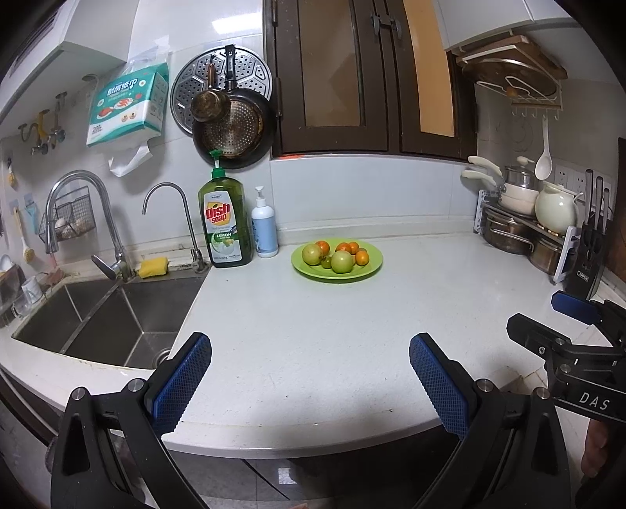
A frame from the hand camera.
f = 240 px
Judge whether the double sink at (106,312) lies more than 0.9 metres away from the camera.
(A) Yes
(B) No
B

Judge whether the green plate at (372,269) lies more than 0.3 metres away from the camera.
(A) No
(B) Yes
B

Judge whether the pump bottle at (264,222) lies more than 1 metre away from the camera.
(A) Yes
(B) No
B

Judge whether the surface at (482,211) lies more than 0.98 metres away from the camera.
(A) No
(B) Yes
A

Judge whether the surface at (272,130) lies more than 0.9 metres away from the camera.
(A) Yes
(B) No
B

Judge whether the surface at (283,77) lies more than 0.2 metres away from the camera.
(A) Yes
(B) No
A

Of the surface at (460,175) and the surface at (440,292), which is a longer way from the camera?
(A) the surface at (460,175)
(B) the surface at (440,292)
A

